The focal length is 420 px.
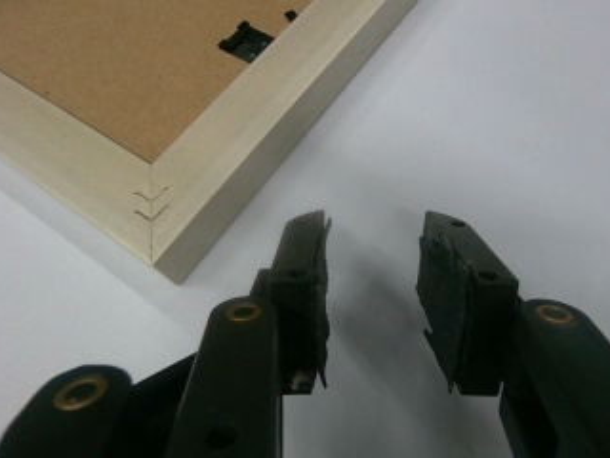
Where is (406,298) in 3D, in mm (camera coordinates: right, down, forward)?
(30, 20, 119)

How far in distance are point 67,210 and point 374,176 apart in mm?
104

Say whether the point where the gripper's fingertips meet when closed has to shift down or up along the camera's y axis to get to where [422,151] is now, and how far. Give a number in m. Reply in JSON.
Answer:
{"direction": "up", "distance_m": 0.033}

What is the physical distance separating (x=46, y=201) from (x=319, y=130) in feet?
0.316

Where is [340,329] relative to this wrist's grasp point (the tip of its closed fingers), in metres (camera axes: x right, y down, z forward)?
(-0.006, 0.022, 0.006)

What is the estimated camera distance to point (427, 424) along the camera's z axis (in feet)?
0.342

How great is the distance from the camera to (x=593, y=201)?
0.409 ft

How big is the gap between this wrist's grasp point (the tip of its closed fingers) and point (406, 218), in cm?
2.6

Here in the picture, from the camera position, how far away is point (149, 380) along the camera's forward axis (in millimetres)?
67

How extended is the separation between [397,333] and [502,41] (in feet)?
0.402

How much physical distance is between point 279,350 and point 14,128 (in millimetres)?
123

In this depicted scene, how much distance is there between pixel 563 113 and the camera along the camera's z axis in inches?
5.50

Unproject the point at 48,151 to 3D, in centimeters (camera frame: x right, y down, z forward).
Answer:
(-7.8, -2.4, 13.1)

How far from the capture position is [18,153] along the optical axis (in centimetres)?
13.2

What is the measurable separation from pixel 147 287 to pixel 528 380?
10.6 cm

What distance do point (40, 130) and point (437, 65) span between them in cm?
13.8

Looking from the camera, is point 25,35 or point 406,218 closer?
point 406,218

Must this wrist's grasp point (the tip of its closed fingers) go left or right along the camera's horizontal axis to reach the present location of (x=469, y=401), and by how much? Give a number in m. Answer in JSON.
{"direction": "right", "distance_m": 0.027}

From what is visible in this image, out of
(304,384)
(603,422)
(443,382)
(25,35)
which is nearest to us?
(603,422)

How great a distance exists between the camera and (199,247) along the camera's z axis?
0.124 m

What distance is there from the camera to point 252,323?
6.8cm

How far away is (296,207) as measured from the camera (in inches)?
5.33

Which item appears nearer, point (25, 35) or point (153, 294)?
point (153, 294)

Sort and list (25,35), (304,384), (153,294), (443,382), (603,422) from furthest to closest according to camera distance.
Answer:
1. (25,35)
2. (153,294)
3. (443,382)
4. (304,384)
5. (603,422)

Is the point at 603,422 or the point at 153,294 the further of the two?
the point at 153,294

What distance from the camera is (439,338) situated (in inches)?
3.31

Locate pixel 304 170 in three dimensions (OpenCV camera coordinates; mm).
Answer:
(0, -20, 141)
